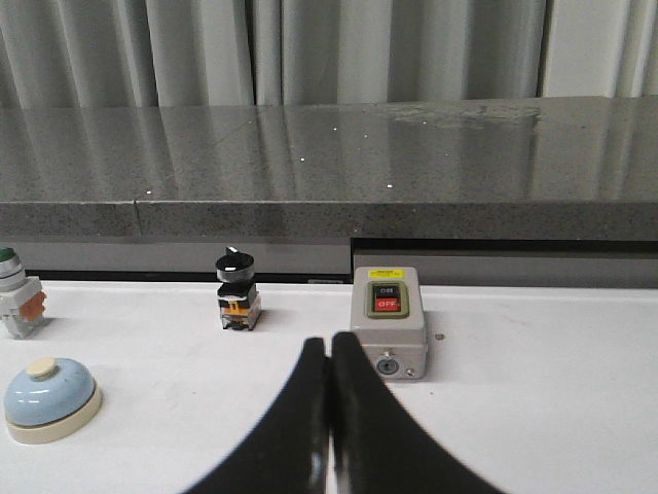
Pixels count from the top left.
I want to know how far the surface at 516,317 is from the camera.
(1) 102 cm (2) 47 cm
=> 2
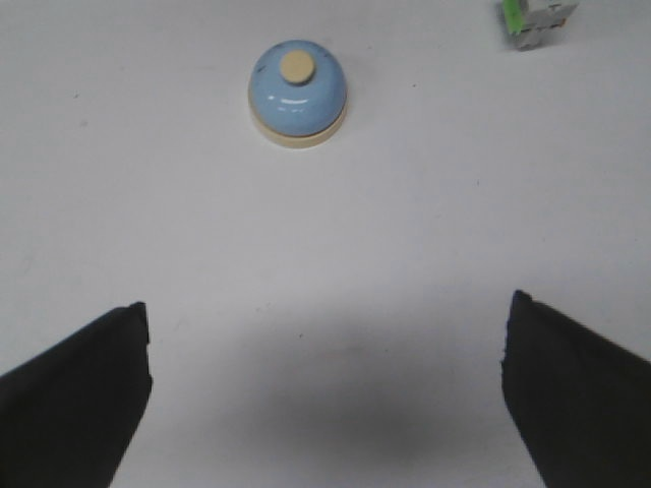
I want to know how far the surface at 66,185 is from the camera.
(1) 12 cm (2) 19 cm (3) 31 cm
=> 3
